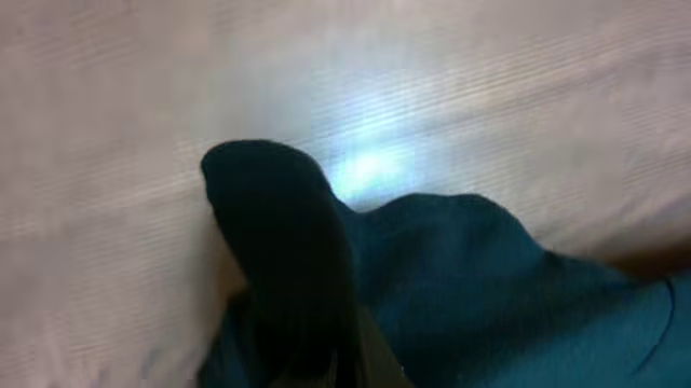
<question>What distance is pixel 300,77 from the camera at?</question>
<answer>227 millimetres</answer>
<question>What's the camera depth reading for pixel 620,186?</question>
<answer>246 millimetres</answer>
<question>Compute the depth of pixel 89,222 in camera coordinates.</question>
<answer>213 millimetres</answer>
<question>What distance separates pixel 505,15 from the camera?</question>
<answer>241 millimetres</answer>
